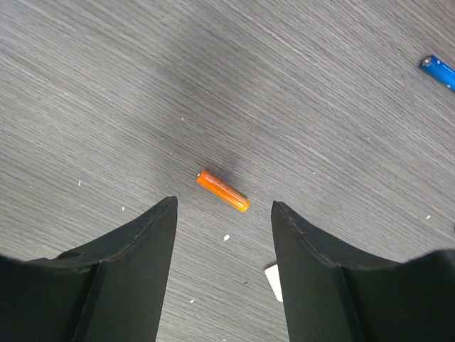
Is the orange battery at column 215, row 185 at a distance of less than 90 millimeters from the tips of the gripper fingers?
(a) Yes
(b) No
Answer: a
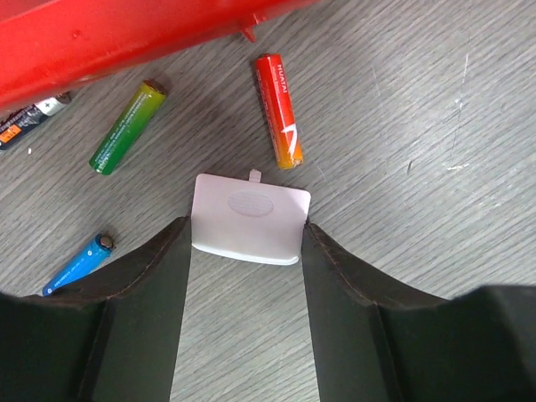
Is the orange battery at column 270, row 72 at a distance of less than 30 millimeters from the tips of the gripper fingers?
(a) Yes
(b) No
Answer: b
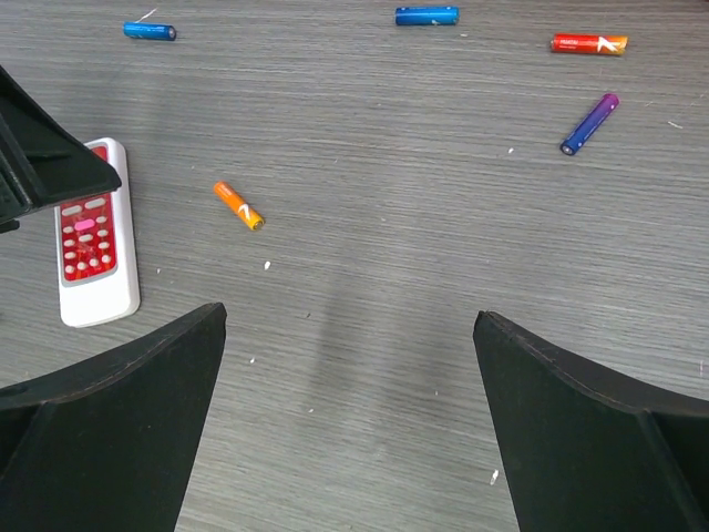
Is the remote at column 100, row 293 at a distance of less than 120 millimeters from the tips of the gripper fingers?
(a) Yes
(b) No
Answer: b
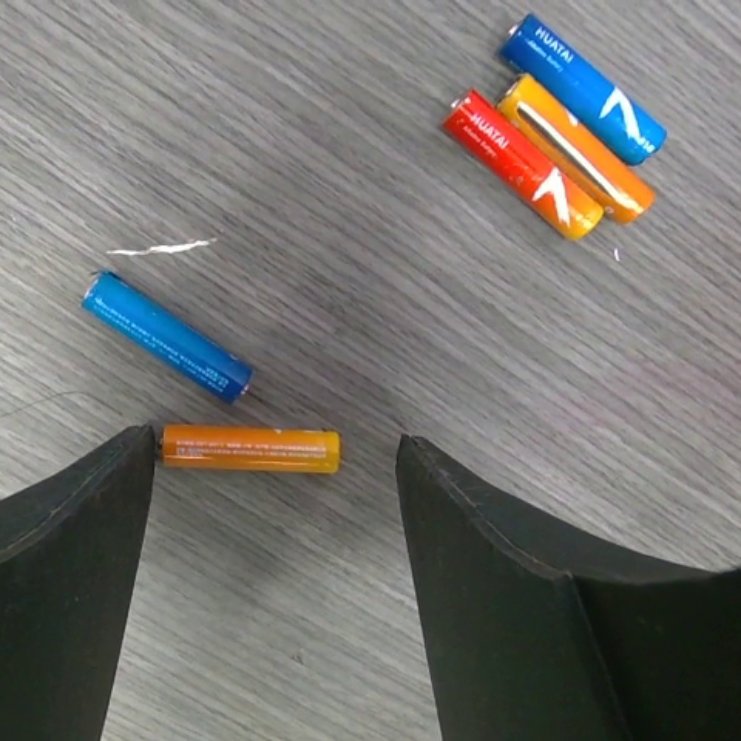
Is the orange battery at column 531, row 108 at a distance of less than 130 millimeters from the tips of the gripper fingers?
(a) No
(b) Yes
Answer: b
